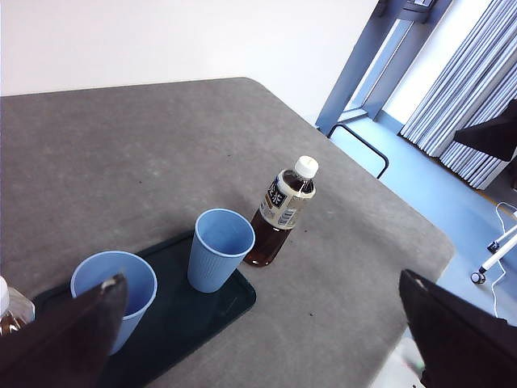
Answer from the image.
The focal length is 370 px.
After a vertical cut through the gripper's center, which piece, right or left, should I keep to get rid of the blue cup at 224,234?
right
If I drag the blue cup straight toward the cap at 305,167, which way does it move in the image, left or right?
right
